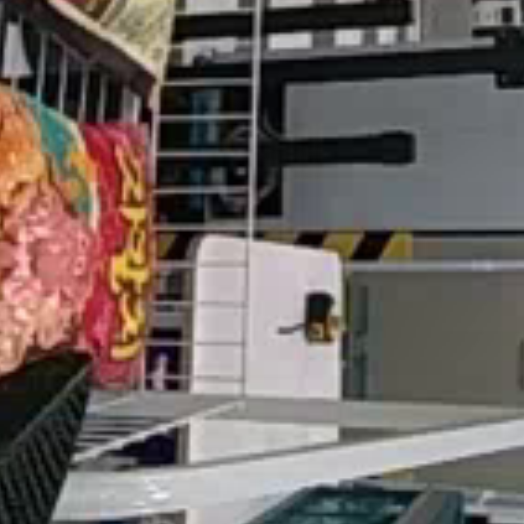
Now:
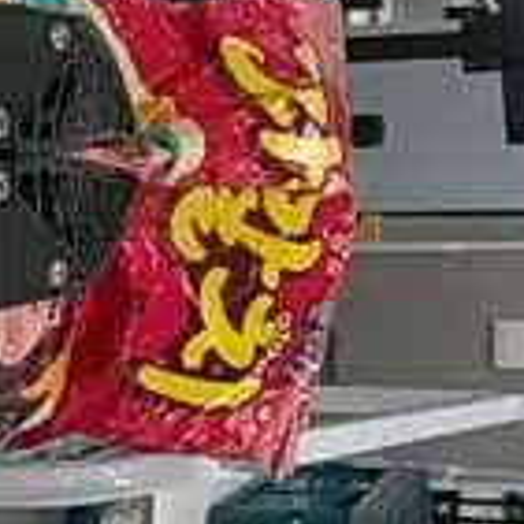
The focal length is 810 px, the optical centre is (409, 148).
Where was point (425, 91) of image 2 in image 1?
[457, 108]
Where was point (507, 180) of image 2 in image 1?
out of view
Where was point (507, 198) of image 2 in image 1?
out of view
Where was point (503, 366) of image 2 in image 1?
out of view
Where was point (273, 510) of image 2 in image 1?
out of view
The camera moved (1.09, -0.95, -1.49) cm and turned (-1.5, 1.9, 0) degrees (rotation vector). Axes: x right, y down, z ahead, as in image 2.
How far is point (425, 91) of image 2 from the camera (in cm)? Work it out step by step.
Same point in image 1: (457, 108)
Lens distortion: small
Corrected for the turn = (457, 108) rotated by (1.5, -1.9, 0) degrees = (430, 87)
Shift in x = 430 − 425 = 5 px, too small to triangulate
Estimated depth ≈ 223.4 cm
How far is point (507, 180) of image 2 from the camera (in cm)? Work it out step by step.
Same point in image 1: out of view, so can't triangulate
Estimated depth ≈ 219.0 cm
